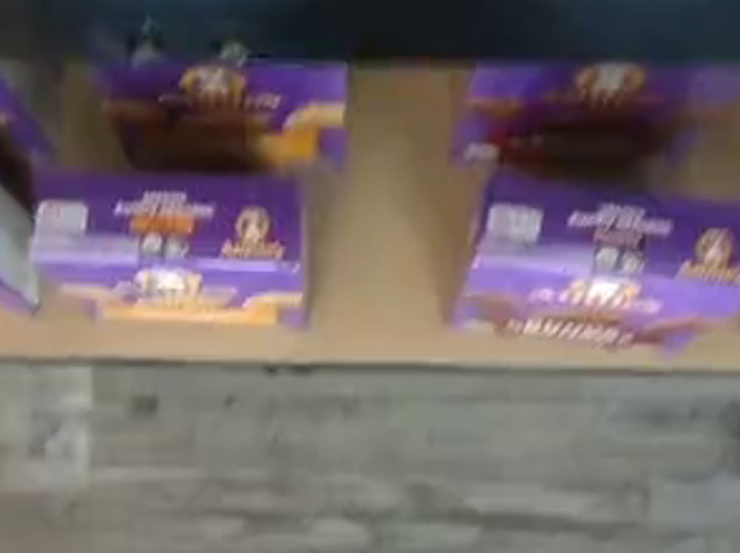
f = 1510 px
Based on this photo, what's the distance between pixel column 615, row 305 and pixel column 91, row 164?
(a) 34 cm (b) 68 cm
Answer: (a) 34 cm
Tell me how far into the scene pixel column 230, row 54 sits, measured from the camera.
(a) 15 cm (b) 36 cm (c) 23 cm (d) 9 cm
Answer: (b) 36 cm
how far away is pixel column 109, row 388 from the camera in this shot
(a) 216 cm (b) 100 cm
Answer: (b) 100 cm
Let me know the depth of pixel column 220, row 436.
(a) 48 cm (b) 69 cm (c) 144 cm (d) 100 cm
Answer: (d) 100 cm
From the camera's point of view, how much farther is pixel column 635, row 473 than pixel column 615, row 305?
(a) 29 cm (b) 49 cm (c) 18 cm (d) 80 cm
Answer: (c) 18 cm
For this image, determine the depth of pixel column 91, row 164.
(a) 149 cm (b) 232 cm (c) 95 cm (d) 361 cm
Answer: (c) 95 cm
